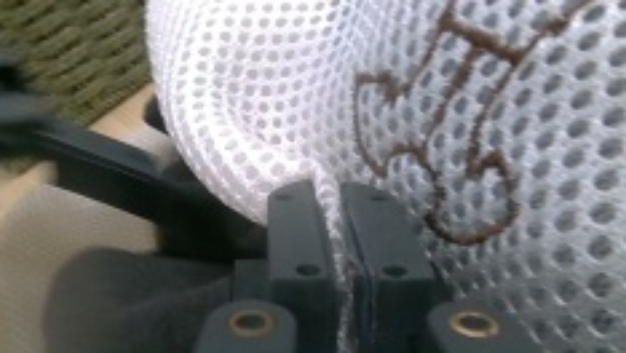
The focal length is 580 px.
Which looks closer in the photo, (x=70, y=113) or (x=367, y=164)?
(x=367, y=164)

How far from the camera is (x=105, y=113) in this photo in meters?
0.327

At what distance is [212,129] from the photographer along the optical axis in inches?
4.67

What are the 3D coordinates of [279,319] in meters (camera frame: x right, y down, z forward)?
(-0.004, 0.017, 0.069)

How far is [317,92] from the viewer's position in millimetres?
128

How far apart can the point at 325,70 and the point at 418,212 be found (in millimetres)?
44

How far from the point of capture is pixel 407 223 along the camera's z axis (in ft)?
0.300

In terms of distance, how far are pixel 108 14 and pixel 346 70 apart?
226 millimetres

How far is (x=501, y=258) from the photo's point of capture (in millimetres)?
87

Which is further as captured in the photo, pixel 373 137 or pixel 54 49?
pixel 54 49

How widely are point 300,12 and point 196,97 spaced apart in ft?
0.104

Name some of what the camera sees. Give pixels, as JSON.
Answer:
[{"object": "brown stitched design", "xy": [456, 127]}, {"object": "white mesh bag", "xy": [565, 46]}]

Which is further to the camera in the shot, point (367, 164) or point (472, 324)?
point (367, 164)

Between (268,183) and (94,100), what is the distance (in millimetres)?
241

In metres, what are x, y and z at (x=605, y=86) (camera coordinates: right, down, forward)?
(0.038, -0.012, 0.078)

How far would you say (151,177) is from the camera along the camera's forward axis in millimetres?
169

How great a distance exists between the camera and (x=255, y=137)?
12.2 cm

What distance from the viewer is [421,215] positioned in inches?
3.89
